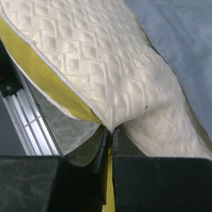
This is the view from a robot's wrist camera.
From the fingertips, the distance to the pillow at (97, 62) comes to 5cm.
